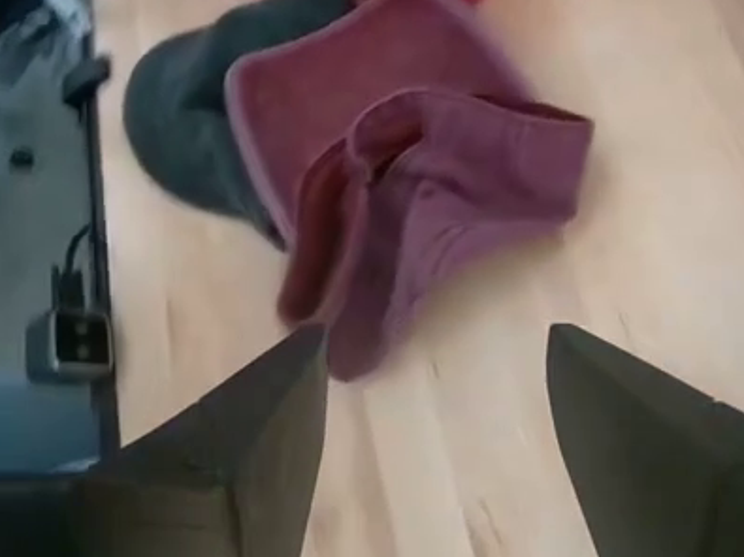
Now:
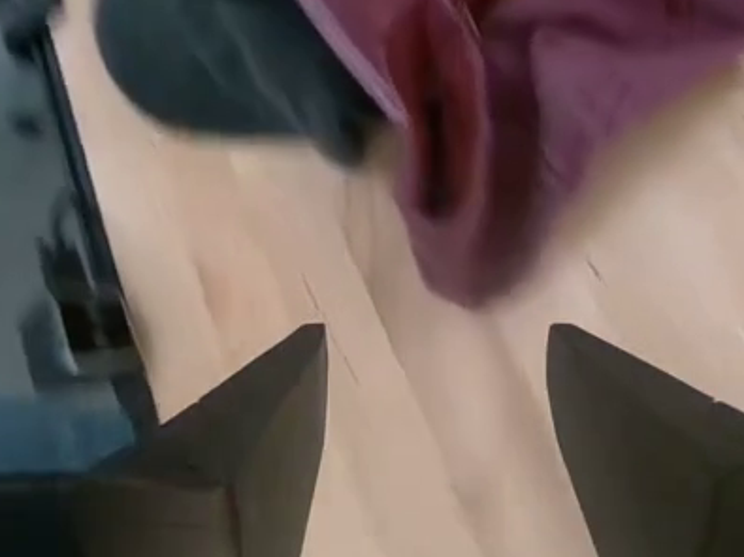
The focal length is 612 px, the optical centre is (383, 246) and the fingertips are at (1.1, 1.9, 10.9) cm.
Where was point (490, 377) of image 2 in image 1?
[350, 435]
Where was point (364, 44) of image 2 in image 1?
[282, 177]
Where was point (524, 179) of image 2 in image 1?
[388, 291]
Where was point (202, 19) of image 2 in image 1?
[191, 125]
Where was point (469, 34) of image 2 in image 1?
[363, 181]
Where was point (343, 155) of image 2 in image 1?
[276, 244]
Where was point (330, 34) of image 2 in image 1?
[251, 169]
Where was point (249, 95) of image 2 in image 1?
[218, 185]
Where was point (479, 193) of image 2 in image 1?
[339, 301]
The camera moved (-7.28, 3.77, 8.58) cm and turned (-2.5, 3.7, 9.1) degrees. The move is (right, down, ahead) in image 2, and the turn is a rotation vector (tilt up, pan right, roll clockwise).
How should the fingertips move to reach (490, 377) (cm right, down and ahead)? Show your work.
Match in image 1: (350, 435)
Lens distortion: small
Without the rotation = (350, 435) rotated by (2.5, -3.7, -9.1) degrees = (339, 413)
Parallax in x = 339 - 490 = -151 px
Pixels from centre = 339 - 383 = -44 px
Depth = (focal length * move right - pixels from centre * move ahead) / parallax = (612 * (-7.28) - (-44) * 8.58) / (-151) = (-4455.36 - (-377.52)) / (-151) = -4077.84 / (-151) = 27.0 cm
Right of the camera = (x - centre x) * depth / focal length = (490 - 383) * 27.0 / 612 = 4.7 cm
Down from the camera = (y - centre y) * depth / focal length = (377 - 246) * 27.0 / 612 = 5.8 cm
Offset = (right, down, depth) - fingertips = (4.7, 5.8, 27.0) - (1.1, 1.9, 10.9) = (3.6, 3.9, 16.1) cm
Between the fingers? no
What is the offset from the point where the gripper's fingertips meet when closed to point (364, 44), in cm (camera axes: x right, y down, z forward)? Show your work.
Match in image 1: (282, 177)
Lens distortion: small
Without the rotation = (282, 177) rotated by (2.5, -3.7, -9.1) degrees = (228, 169)
Parallax in x = 228 - 364 = -136 px
Pixels from centre = 228 - 383 = -155 px
Depth = (focal length * move right - pixels from centre * move ahead) / parallax = (612 * (-7.28) - (-155) * 8.58) / (-136) = (-4455.36 - (-1329.9)) / (-136) = -3125.46 / (-136) = 23.0 cm
Right of the camera = (x - centre x) * depth / focal length = (364 - 383) * 23.0 / 612 = -0.7 cm
Down from the camera = (y - centre y) * depth / focal length = (44 - 246) * 23.0 / 612 = -7.6 cm
Offset = (right, down, depth) - fingertips = (-0.7, -7.6, 23.0) - (1.1, 1.9, 10.9) = (-1.8, -9.5, 12.1) cm
Between the fingers? no
